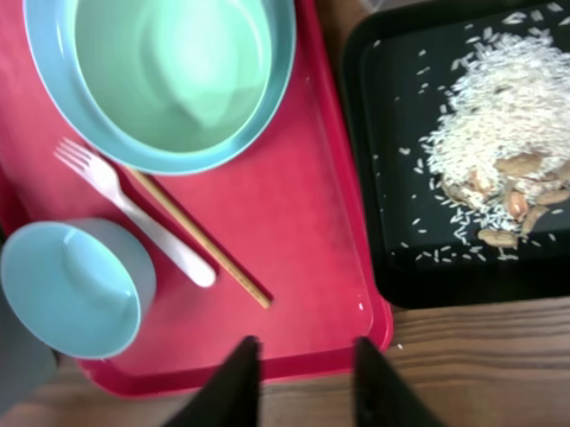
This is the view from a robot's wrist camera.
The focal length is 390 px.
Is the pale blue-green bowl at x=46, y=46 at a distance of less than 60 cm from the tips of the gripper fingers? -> Yes.
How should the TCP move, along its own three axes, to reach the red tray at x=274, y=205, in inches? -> Left by 1.0 in, then down by 1.8 in, then forward by 7.8 in.
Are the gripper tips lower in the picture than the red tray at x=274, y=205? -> Yes.
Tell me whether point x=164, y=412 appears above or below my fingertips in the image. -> Below.
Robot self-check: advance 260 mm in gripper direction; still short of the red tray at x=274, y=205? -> No.
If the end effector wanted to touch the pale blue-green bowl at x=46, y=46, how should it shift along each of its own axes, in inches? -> Left by 7.1 in, then up by 2.6 in, then forward by 8.5 in.
